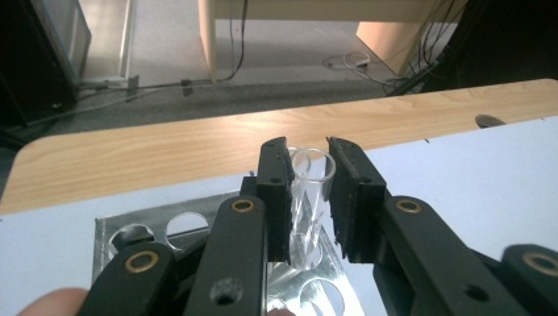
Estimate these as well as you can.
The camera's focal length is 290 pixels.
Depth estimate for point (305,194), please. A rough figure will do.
about 0.1m
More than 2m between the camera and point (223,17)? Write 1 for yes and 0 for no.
0
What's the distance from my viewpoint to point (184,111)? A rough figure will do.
about 1.3m
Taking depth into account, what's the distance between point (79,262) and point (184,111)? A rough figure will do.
about 1.2m
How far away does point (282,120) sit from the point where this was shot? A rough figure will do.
about 0.3m
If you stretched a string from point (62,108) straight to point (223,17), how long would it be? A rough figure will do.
about 0.8m
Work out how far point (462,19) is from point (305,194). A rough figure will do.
about 1.5m
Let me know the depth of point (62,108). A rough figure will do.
about 1.3m
